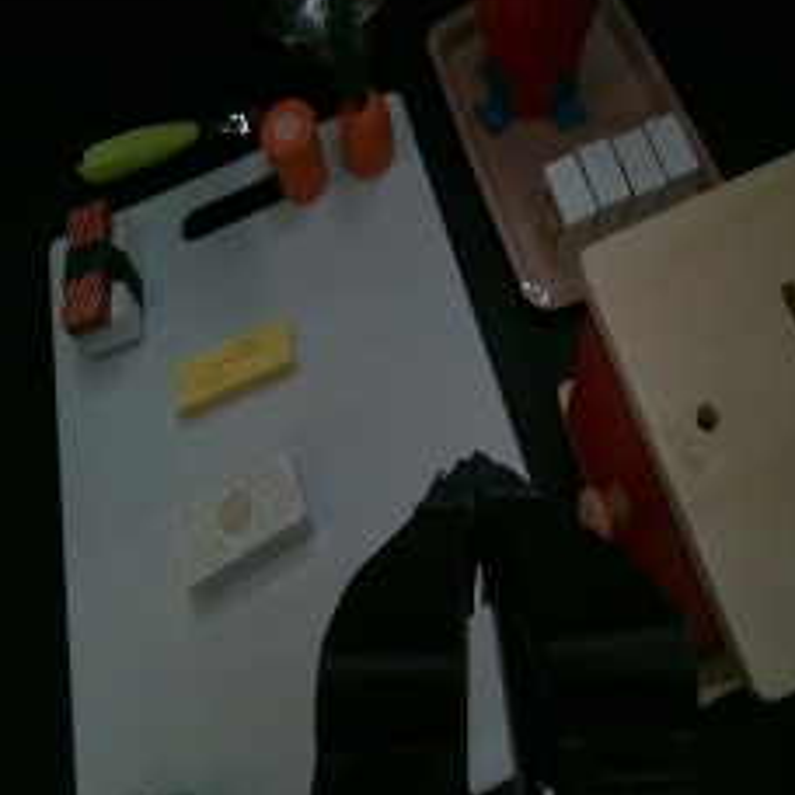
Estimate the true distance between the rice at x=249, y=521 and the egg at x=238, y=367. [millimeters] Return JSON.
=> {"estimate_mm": 80}
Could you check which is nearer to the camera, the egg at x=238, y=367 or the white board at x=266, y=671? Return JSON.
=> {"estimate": "white board"}
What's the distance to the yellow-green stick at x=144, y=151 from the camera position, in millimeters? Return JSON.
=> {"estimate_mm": 396}
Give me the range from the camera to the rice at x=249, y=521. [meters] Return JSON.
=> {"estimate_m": 0.292}
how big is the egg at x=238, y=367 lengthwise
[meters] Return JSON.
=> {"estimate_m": 0.074}
